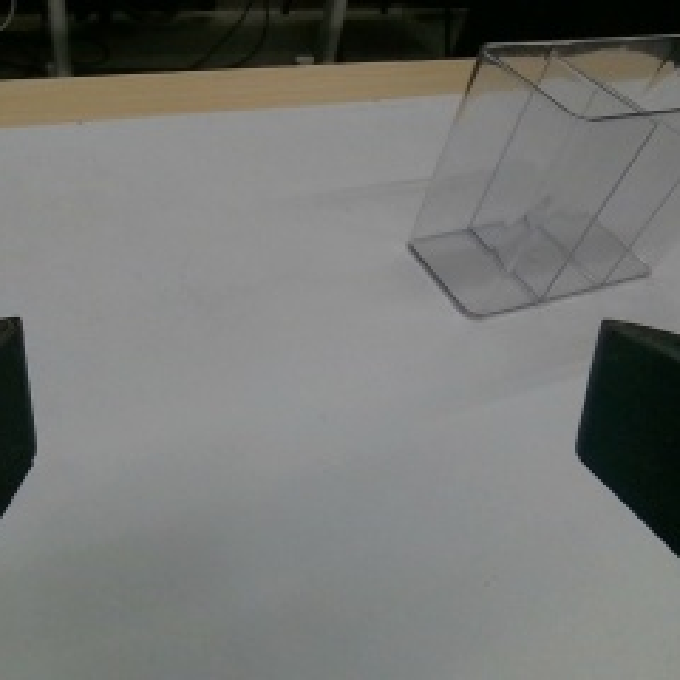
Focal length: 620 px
* **the organiser located at 573,177 - width (centimetres):** 15.9
* **the organiser located at 573,177 distance from viewpoint (centimetres):** 23.2
